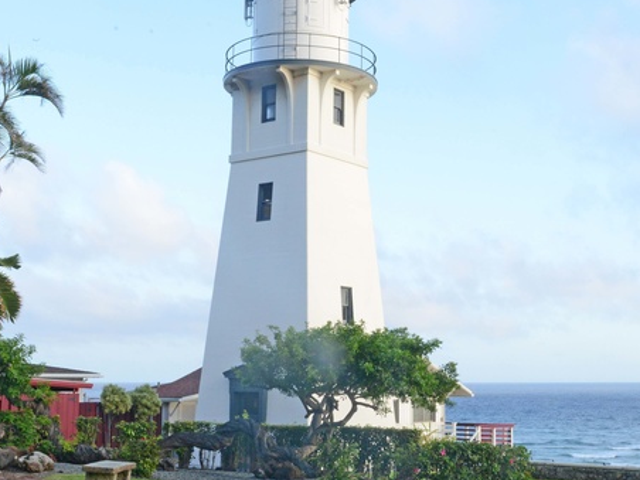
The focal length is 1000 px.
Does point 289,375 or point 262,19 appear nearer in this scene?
point 289,375

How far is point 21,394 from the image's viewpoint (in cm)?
2230

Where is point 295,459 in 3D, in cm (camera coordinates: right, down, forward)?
(-49, 448, 2037)

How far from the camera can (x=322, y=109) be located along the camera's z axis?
27.7m

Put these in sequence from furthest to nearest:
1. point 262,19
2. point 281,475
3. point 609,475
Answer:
1. point 262,19
2. point 609,475
3. point 281,475

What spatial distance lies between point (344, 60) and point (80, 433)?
12.4 metres

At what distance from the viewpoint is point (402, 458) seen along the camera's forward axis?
1792 cm

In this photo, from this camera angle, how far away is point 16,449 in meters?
19.5

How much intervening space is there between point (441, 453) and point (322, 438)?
514cm

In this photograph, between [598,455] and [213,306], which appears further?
[598,455]

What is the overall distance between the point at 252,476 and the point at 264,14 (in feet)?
45.9

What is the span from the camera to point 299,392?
878 inches

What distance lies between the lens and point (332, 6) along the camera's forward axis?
93.7 feet

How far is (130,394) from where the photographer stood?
2660 cm

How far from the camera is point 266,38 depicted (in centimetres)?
2833

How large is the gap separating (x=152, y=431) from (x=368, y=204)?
35.7 ft

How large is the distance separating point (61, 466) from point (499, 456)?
9191 millimetres

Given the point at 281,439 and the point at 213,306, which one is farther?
the point at 213,306

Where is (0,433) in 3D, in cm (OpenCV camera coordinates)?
(-670, 409, 2134)

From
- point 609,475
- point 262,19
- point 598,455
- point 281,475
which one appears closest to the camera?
point 281,475

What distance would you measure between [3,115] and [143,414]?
9.36 meters

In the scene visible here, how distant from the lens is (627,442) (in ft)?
250

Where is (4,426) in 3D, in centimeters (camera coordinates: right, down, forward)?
(-666, 397, 2148)
